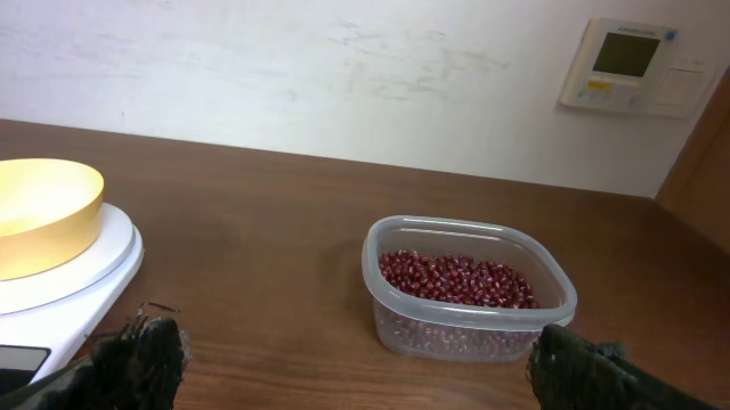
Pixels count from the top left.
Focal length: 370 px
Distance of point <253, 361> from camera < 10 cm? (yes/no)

no

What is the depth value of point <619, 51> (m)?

0.537 m

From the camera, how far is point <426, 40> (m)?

0.536 m

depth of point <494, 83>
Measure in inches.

22.3 in

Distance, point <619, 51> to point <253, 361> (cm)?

62.9 cm

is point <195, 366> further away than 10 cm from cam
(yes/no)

yes

